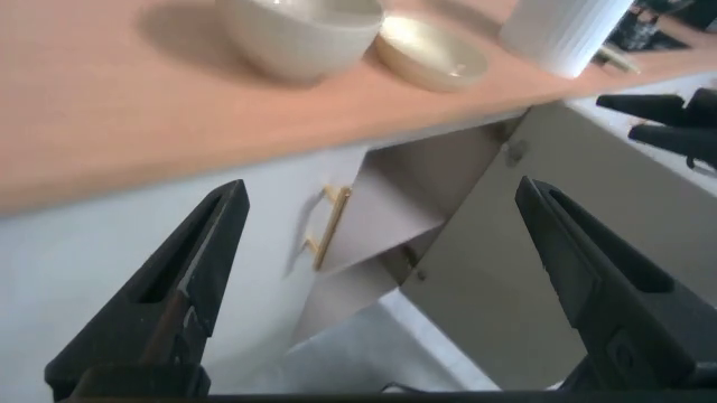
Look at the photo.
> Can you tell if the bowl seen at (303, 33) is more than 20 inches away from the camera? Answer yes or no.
No.
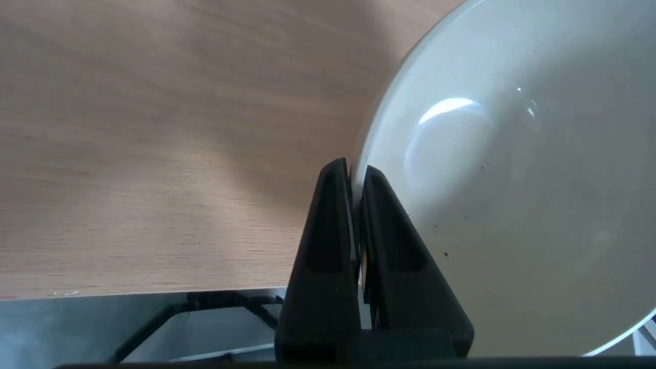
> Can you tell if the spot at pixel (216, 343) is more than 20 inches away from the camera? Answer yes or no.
Yes.
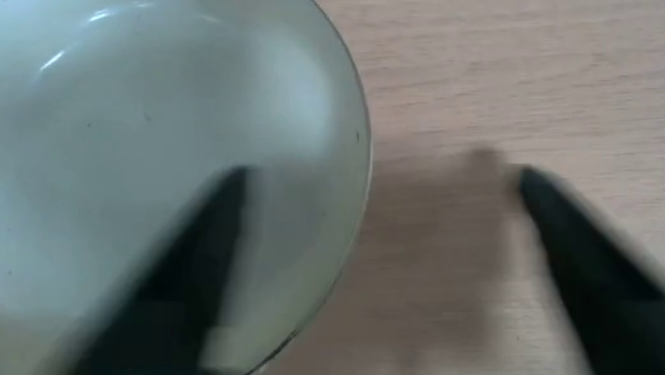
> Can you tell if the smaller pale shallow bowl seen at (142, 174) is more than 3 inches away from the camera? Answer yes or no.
Yes.
